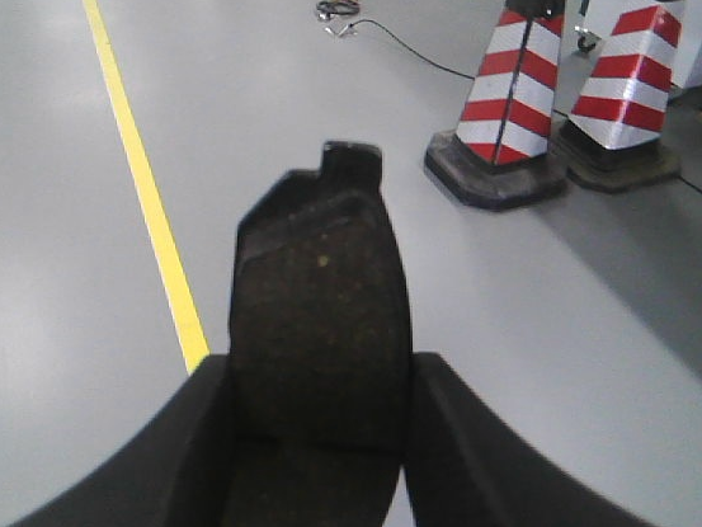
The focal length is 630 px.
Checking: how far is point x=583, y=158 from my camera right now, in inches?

That's 79.2 in.

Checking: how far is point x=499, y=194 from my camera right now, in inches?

That's 70.7 in.

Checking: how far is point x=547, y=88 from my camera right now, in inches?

That's 68.5 in.

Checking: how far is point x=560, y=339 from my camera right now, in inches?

That's 58.6 in.

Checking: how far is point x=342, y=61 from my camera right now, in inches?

That's 98.2 in.

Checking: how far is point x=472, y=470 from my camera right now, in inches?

That's 3.8 in.

